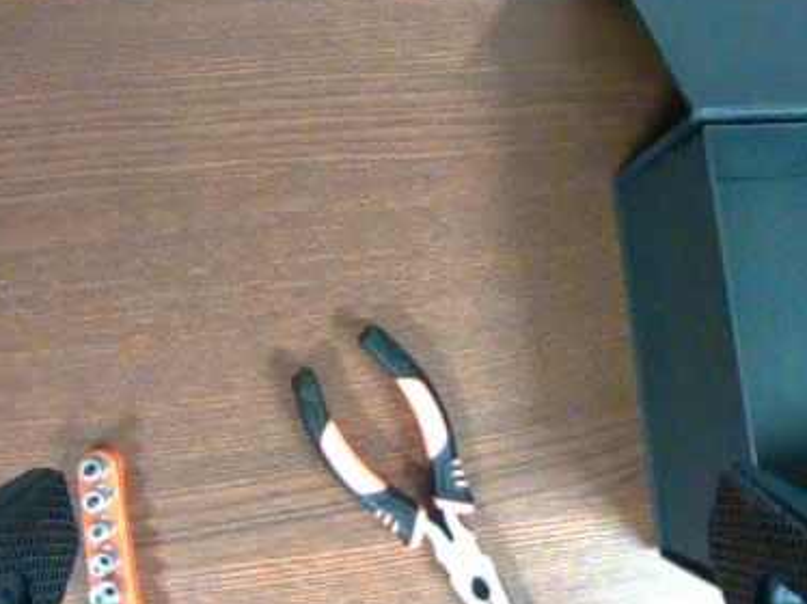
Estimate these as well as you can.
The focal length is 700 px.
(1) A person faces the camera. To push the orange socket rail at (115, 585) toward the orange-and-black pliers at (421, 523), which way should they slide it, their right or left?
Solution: Left
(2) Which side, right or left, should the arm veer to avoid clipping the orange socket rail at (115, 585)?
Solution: Right
